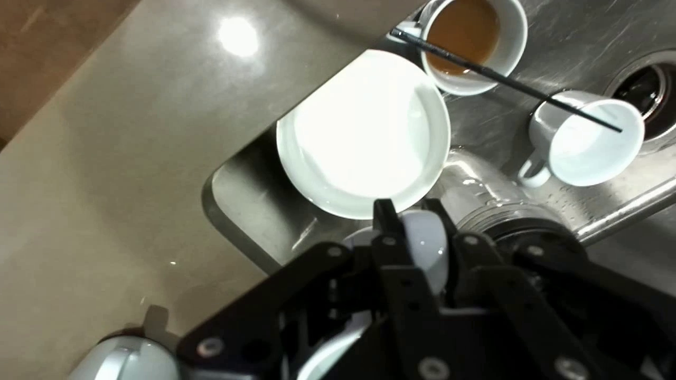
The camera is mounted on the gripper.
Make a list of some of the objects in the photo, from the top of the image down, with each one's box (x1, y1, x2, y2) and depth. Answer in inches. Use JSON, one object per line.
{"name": "black stick", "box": [390, 28, 622, 132], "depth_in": 12.6}
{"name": "white bowl", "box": [277, 50, 450, 220], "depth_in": 14.5}
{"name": "clear glass jar", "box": [427, 149, 565, 232], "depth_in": 12.5}

